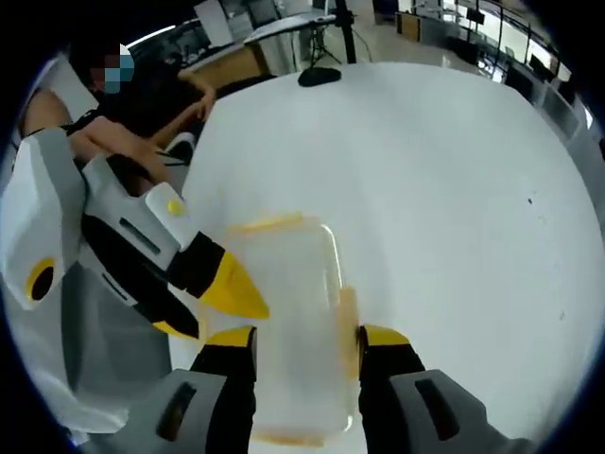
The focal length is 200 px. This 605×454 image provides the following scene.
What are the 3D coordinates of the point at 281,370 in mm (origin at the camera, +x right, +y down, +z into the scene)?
(-25, 142, 172)

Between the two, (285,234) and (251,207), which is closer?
(285,234)

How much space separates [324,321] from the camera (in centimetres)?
18.4

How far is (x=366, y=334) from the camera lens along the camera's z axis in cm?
9.1

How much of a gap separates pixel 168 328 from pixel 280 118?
359 mm

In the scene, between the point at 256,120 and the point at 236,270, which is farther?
the point at 256,120

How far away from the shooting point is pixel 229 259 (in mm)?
86

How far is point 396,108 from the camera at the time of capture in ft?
0.929

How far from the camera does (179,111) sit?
587 mm

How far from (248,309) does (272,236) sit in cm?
14.1

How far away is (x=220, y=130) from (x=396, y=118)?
345mm

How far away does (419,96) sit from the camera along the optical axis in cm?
29.2

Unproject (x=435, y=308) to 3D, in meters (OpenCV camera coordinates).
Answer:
(0.132, 0.077, 0.162)

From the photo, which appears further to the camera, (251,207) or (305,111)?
(305,111)

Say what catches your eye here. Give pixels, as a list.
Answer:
- yellow latch [349,317]

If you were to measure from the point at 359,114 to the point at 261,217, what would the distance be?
0.778 ft

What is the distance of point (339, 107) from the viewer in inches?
12.09

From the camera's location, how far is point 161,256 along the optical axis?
0.069 m
